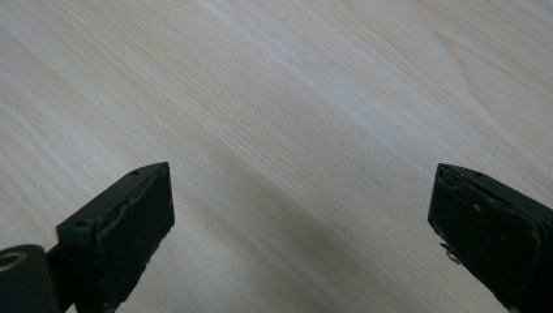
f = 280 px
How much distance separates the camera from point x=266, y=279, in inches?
5.4 in
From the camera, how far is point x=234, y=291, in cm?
13.7 cm
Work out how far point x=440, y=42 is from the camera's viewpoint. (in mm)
158 mm
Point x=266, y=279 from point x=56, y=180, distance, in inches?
4.7 in
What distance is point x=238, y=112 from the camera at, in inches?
6.0 in
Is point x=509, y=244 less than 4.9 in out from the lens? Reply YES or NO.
YES
